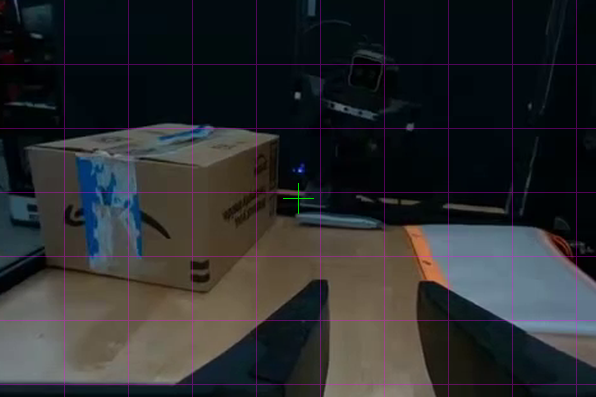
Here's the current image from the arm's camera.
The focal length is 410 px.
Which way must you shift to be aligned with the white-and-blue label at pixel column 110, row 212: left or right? It's left for the white-and-blue label at pixel column 110, row 212.
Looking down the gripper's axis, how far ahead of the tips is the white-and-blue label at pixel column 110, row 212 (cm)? 33.7 cm forward.
